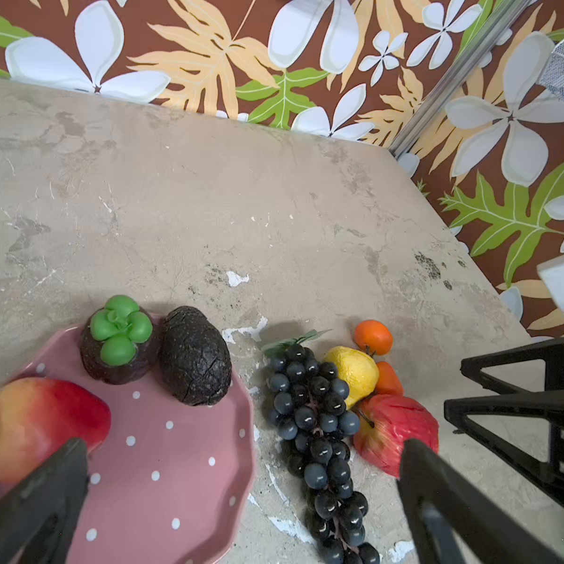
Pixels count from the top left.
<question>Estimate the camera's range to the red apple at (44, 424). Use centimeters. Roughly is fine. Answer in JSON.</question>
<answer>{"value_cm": 19}</answer>
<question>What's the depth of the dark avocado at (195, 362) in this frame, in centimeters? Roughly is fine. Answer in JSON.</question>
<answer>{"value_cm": 24}</answer>
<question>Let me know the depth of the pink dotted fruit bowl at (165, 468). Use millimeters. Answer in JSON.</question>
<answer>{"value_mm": 244}</answer>
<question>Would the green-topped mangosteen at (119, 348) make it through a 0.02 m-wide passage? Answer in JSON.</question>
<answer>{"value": false}</answer>
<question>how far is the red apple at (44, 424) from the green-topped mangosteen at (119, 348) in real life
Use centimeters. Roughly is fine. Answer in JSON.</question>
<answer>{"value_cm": 6}</answer>
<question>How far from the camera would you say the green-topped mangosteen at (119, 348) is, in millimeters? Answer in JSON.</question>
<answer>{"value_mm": 223}</answer>
